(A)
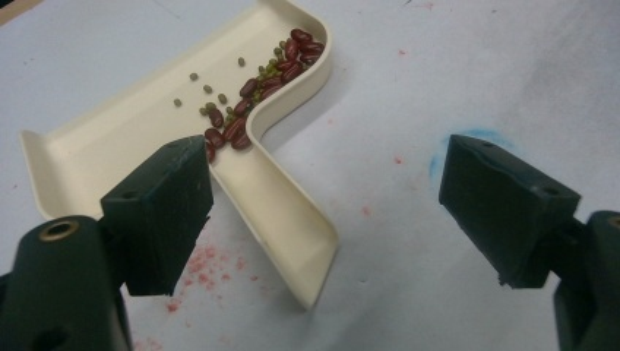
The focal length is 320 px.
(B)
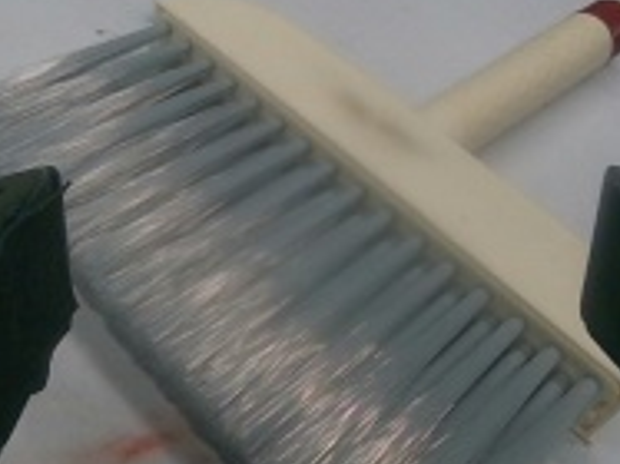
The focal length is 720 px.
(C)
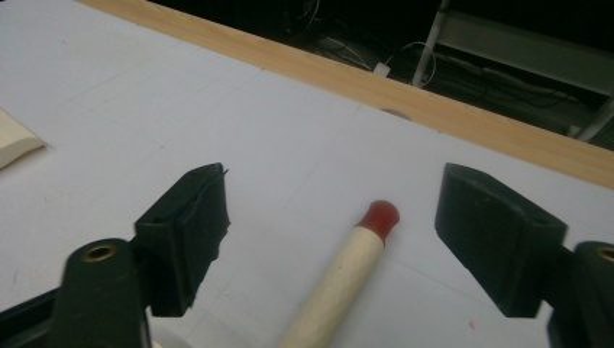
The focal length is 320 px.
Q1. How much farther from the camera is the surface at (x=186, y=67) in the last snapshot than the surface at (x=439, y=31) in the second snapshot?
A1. 66 millimetres

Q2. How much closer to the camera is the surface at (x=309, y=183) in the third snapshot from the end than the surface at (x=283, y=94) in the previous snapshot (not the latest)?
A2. 36 millimetres

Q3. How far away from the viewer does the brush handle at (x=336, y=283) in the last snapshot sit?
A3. approx. 173 millimetres

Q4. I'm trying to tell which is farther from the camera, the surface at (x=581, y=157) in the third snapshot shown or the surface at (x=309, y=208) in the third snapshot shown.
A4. the surface at (x=581, y=157) in the third snapshot shown

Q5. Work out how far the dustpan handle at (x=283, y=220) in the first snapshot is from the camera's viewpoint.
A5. approx. 147 millimetres

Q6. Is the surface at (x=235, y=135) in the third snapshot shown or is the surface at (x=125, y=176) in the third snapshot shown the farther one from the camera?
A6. the surface at (x=235, y=135) in the third snapshot shown

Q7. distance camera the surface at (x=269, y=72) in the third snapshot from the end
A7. approx. 192 millimetres

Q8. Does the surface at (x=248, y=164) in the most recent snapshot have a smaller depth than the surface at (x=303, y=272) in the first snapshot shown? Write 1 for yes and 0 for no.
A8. 0

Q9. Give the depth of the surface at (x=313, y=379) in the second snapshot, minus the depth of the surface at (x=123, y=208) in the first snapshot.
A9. 78 millimetres

